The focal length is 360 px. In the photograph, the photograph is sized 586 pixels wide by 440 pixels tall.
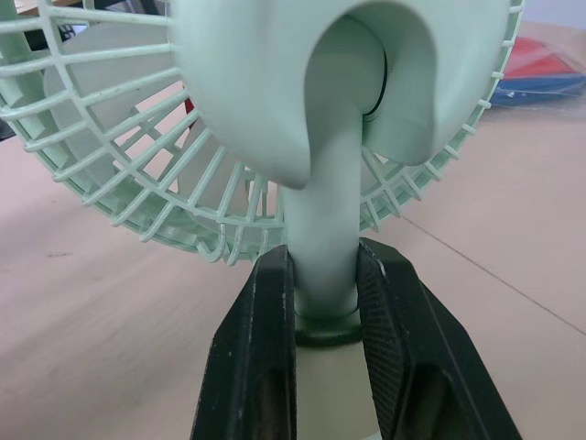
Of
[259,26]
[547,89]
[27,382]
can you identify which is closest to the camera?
[259,26]

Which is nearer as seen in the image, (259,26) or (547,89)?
(259,26)

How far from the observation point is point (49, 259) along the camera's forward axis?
30.9 centimetres

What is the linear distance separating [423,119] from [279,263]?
40 mm

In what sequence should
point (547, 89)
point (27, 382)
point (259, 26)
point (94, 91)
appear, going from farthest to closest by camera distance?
point (547, 89) → point (27, 382) → point (94, 91) → point (259, 26)

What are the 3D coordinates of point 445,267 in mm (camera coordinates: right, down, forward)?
(98, 30, 231)

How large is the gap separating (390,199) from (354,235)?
0.091 feet

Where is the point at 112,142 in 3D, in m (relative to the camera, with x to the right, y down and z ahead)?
(-0.041, -0.018, 0.081)

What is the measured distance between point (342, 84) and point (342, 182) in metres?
0.02

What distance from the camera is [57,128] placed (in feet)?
0.26

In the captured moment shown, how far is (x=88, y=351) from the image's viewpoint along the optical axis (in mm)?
233

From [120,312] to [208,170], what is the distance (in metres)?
0.21

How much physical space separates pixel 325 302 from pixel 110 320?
0.702 ft

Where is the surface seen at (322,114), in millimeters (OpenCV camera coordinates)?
(5, -20, 68)

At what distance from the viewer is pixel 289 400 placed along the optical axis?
0.06 metres

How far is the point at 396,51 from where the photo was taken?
0.06 m

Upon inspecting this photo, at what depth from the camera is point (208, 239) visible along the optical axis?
10.2 cm

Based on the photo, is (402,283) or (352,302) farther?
(352,302)

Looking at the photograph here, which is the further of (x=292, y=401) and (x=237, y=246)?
(x=237, y=246)

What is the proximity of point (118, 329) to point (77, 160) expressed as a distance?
0.634 feet

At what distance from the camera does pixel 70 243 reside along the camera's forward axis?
31.9 cm

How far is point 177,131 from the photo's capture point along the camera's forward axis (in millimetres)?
84

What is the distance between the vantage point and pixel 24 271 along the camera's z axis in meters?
0.30
